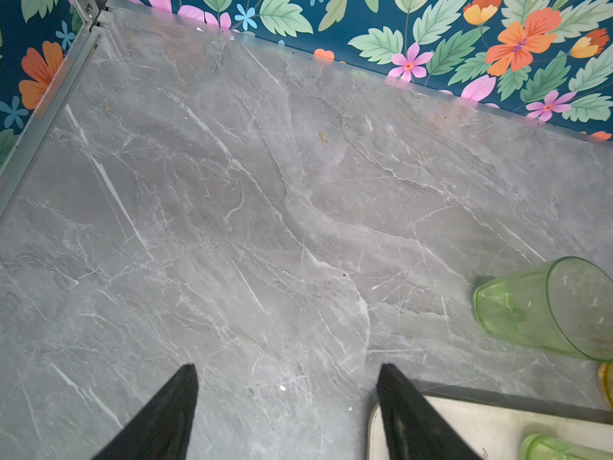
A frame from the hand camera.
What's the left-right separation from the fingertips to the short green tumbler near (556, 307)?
With respect to the gripper tips, the lateral displacement of the short green tumbler near (556, 307) is 230mm to the right.
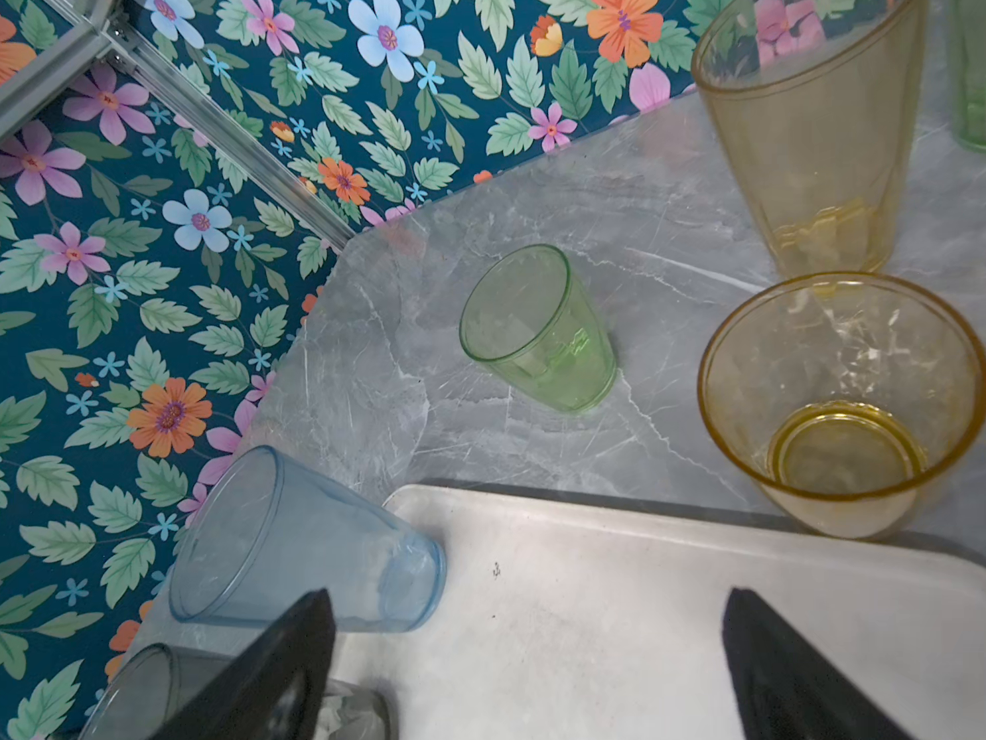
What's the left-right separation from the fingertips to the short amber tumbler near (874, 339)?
With respect to the gripper tips, the lateral displacement of the short amber tumbler near (874, 339) is 141mm to the right.
